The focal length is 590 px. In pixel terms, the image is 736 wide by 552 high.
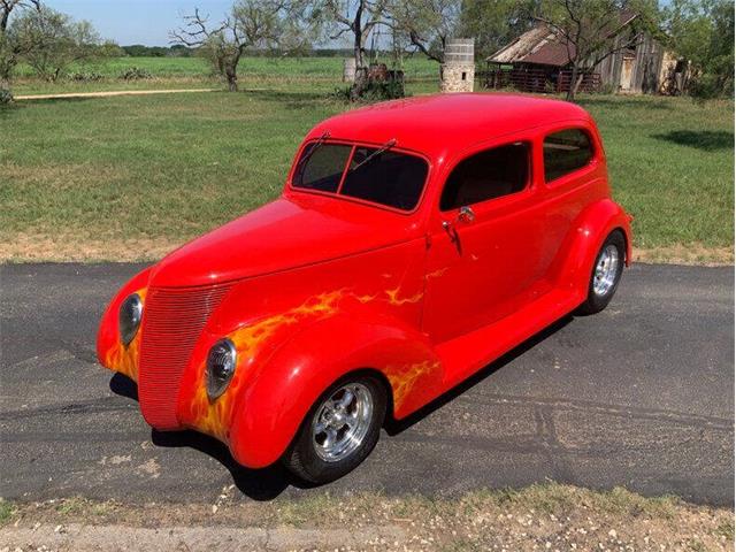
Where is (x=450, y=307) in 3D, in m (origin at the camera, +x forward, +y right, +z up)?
(4.01, 0.56, -0.22)

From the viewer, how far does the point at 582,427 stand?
3.89 m

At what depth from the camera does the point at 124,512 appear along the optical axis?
3154 millimetres

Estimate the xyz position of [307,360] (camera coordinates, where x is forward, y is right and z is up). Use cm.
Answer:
(298, -31, -43)

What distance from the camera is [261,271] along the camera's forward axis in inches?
128

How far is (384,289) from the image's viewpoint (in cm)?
361

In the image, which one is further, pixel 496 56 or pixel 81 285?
pixel 496 56

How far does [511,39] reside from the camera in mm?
50438

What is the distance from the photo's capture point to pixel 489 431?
3.84 metres

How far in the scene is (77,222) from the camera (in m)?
8.48

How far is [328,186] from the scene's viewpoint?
13.8 feet

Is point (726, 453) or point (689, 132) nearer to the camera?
point (726, 453)

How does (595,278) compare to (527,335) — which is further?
(595,278)

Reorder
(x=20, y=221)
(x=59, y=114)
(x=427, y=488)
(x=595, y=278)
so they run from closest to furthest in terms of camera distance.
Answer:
(x=427, y=488)
(x=595, y=278)
(x=20, y=221)
(x=59, y=114)

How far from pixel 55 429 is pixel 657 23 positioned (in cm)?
3274

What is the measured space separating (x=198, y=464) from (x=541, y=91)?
132 feet

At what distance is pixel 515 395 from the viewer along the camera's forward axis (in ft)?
14.0

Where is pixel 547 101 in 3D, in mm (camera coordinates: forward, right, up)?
(5047, 1550, 1501)

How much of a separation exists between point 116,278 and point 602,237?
16.4 feet

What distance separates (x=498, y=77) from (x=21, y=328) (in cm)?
4226

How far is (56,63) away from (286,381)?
134 ft

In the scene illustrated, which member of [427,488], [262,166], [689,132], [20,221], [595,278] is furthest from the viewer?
[689,132]

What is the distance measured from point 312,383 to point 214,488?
0.97m
